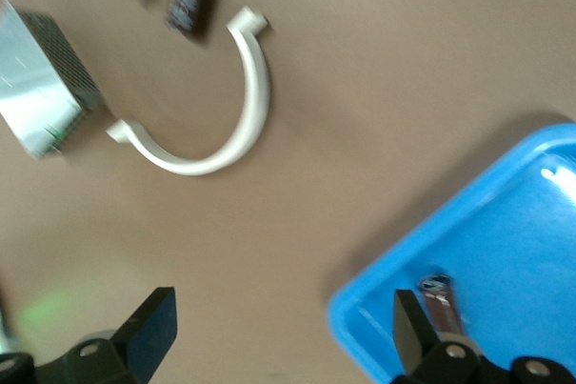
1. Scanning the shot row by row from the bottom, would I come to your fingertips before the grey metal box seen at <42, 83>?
yes
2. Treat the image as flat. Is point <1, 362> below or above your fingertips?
below
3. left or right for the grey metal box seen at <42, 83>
left
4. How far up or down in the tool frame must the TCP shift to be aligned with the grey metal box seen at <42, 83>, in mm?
131 mm up
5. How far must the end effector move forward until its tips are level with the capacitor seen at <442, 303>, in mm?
about 120 mm
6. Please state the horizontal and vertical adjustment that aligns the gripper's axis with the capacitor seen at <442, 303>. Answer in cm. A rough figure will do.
12 cm to the right, 5 cm down
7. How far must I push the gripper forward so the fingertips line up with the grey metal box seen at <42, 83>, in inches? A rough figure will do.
about 9 in
